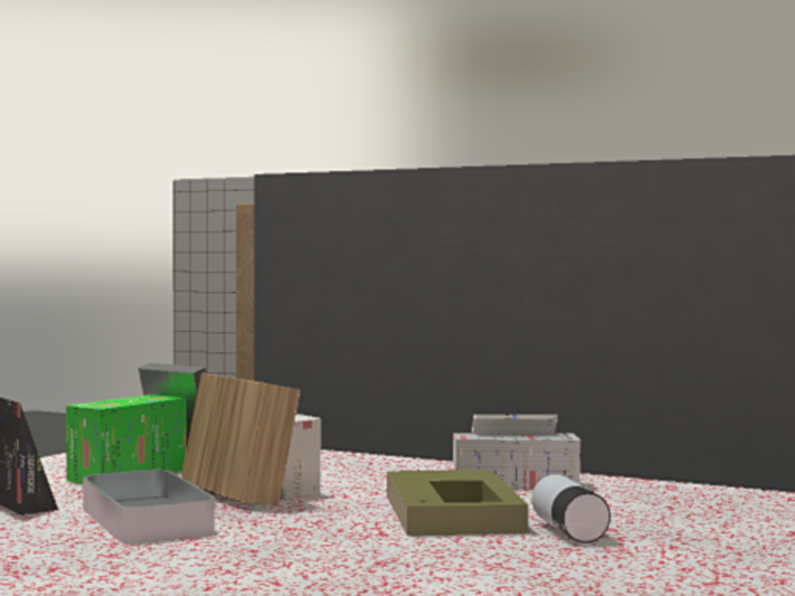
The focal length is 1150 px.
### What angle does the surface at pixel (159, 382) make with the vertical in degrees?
14 degrees

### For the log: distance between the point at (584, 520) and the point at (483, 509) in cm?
6.7 cm

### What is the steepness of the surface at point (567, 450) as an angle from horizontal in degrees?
90 degrees

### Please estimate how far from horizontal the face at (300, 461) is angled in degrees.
90 degrees

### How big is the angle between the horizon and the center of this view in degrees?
2 degrees

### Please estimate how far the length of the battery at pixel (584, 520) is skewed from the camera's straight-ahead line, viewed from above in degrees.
12 degrees

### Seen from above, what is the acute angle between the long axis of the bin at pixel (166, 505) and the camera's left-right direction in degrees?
63 degrees

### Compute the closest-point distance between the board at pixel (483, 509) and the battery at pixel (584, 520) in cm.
0.9 cm

